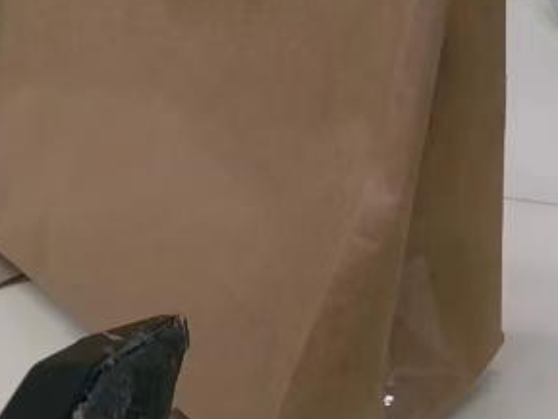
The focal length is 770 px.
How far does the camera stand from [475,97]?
0.178 m

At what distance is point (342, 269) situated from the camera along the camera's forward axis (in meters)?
0.167

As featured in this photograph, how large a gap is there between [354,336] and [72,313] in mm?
103

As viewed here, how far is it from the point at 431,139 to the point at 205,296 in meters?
0.069

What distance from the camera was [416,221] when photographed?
0.180 m

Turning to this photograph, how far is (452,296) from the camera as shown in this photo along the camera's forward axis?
0.660 ft

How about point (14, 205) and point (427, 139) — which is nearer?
point (427, 139)

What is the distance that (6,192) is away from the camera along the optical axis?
0.271 meters

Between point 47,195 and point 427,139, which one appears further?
point 47,195

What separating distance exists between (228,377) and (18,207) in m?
0.115

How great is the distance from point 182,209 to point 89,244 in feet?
0.132

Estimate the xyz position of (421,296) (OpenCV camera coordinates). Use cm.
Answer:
(3.7, 2.2, 19.2)

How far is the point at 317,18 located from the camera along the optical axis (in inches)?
7.11

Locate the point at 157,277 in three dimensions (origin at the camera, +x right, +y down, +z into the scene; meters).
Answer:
(-0.032, 0.019, 0.211)

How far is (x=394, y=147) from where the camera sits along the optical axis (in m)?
0.163

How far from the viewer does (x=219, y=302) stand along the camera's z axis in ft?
0.631

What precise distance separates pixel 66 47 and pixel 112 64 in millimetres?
27

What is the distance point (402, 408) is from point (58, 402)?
0.142m

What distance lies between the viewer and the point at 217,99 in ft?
0.679

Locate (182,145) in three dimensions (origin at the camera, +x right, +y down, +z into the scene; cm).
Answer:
(-2.6, -1.7, 21.5)

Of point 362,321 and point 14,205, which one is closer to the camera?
point 362,321
